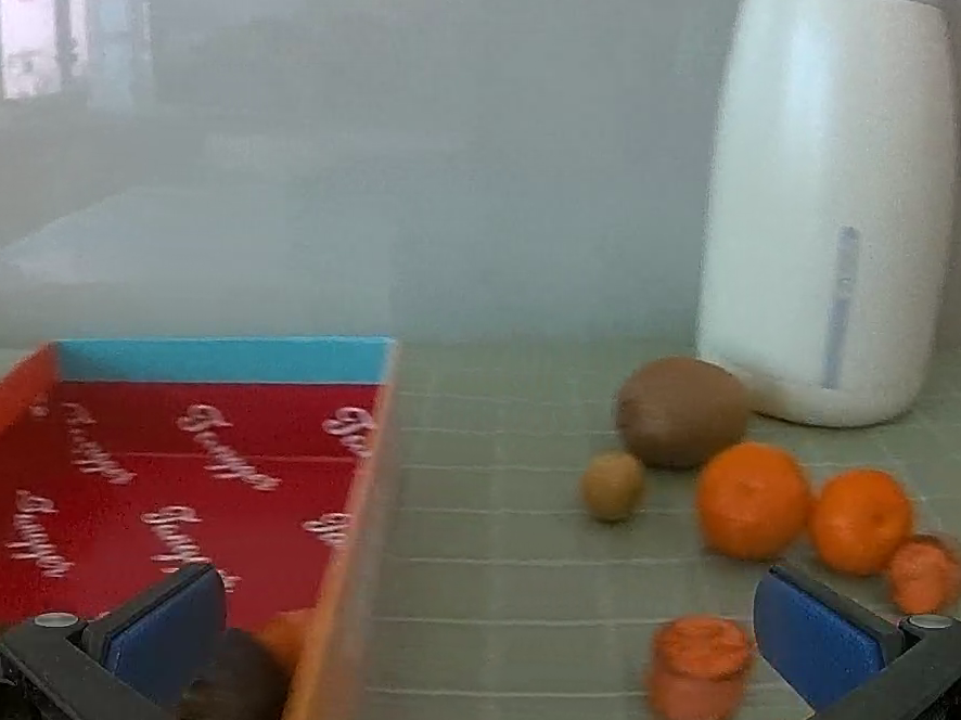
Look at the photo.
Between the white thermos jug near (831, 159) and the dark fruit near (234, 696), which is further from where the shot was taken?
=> white thermos jug
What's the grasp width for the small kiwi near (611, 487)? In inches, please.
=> 1.0
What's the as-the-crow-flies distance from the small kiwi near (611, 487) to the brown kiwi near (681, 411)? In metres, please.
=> 0.052
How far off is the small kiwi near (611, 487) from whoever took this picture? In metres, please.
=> 0.298
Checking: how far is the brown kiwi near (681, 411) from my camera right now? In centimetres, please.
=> 32.8
